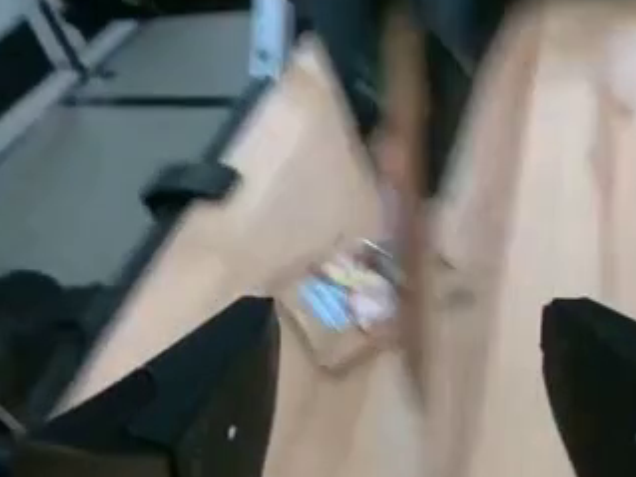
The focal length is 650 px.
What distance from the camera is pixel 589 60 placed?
399 millimetres

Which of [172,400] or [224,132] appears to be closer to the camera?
[172,400]

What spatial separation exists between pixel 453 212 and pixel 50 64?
2510mm

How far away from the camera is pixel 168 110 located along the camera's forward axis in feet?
7.493

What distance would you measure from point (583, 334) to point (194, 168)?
0.335 metres

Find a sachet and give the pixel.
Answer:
(343, 302)

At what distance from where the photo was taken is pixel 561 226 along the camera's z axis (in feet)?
1.010

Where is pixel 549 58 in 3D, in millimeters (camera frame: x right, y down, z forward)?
(152, -118, 411)

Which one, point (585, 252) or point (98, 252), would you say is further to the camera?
point (98, 252)

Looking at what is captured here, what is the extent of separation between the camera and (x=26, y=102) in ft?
7.888

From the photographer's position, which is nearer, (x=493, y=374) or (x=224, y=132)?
(x=493, y=374)

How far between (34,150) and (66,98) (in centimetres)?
34.7

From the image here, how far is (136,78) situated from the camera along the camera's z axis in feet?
8.316

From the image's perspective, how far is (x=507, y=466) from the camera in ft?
0.771

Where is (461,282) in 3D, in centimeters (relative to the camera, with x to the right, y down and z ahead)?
(6.7, 2.0, 29.9)

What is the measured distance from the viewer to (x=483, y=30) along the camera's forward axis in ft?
0.481

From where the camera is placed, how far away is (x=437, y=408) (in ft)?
0.845

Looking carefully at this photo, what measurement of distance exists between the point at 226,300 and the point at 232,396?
25.2 cm
